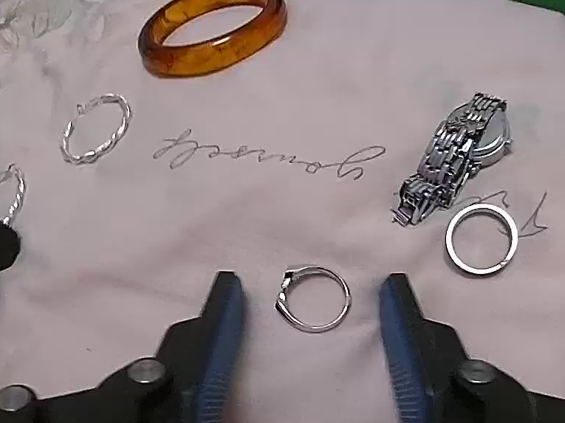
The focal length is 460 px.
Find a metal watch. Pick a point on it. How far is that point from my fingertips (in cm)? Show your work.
Where the fingertips would meet: at (314, 291), depth ≈ 12.9 cm
Metal watch: at (462, 144), depth ≈ 13.8 cm
Forward = object depth − fingertip depth = 13.8 − 12.9 = 0.9 cm
Right of the fingertips ≈ 4.6 cm
Down from the fingertips ≈ -4.3 cm
Distance = √(forward² + right² + down²) = √(0.9² + 4.6² + (-4.3)²) = 6.4 cm
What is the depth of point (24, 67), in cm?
24.5
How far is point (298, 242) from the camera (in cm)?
13.0
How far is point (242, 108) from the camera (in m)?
0.173
